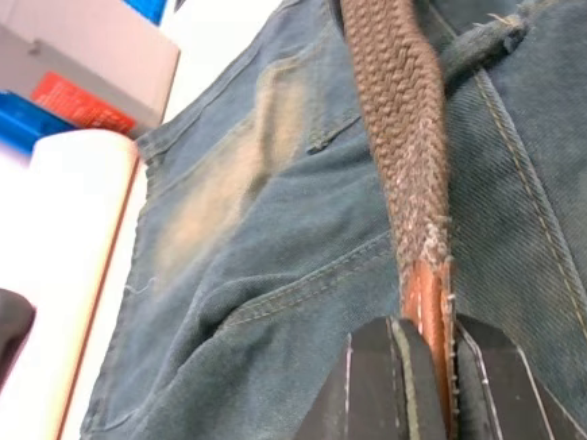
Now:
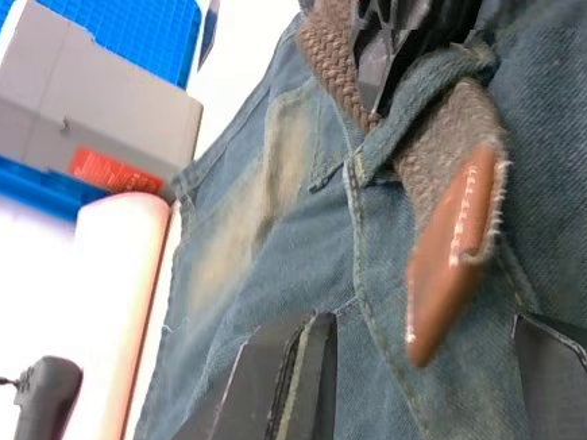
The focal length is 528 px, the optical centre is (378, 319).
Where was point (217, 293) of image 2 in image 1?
[193, 250]
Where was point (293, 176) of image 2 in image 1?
[288, 138]
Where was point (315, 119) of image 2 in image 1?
[312, 87]
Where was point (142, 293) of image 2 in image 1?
[98, 253]
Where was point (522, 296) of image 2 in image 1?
[546, 219]
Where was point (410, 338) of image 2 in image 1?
moved
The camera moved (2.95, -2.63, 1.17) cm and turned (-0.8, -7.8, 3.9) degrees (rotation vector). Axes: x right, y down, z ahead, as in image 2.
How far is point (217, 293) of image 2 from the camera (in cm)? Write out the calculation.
Match in image 1: (193, 250)
Lens distortion: small
With the camera's turn undone = (193, 250) rotated by (0.8, 7.8, -3.9) degrees = (266, 255)
Parallax in x = 266 − 217 = 49 px
Pixels from centre = 266 − 378 = -112 px
Depth = (focal length × move right − pixels from centre × move ahead) ÷ parallax = (528 × 2.95 − (-112) × 1.17) ÷ 49 = (1557.6 − (-131.04)) ÷ 49 = 1688.64 ÷ 49 = 34.5 cm
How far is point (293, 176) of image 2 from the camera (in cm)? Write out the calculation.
Match in image 1: (288, 138)
Lens distortion: small
With the camera's turn undone = (288, 138) rotated by (0.8, 7.8, -3.9) degrees = (348, 137)
Parallax in x = 348 − 293 = 55 px
Pixels from centre = 348 − 378 = -30 px
Depth = (focal length × move right − pixels from centre × move ahead) ÷ parallax = (528 × 2.95 − (-30) × 1.17) ÷ 55 = (1557.6 − (-35.1)) ÷ 55 = 1592.7 ÷ 55 = 29.0 cm
